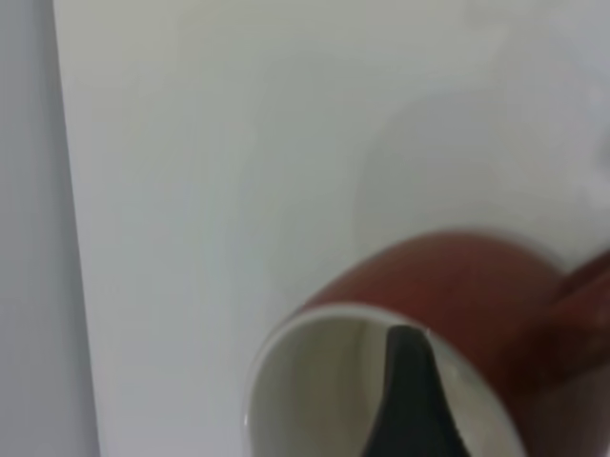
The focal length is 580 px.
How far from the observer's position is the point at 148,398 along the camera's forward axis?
1.115 feet

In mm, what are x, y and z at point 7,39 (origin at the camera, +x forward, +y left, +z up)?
(366, 189, 122)

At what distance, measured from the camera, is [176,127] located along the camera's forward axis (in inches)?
11.85

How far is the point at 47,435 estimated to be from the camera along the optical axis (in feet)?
1.229

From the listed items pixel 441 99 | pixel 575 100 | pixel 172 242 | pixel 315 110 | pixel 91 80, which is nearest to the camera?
pixel 575 100

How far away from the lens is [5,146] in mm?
376

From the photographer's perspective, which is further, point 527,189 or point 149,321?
point 149,321

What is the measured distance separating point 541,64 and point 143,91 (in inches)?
7.95

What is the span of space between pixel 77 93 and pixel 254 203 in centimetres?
14.4

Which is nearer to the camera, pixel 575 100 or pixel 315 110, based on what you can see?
pixel 575 100

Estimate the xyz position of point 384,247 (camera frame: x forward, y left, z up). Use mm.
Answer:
(241, -30, -5)

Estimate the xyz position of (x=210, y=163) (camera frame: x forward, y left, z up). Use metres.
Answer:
(0.291, 0.050, 0.036)

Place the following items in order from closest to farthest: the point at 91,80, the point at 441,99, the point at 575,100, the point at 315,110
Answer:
the point at 575,100, the point at 441,99, the point at 315,110, the point at 91,80

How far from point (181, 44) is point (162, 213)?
0.289 ft

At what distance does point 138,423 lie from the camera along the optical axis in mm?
347

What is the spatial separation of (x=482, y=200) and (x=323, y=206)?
7.0cm

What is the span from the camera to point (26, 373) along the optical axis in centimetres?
36.5

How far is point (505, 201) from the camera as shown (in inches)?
8.29

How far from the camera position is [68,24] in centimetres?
34.1

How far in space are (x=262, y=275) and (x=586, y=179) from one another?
148 millimetres

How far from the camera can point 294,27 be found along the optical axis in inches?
9.95

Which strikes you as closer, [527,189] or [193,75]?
[527,189]

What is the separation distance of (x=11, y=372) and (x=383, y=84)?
285 mm
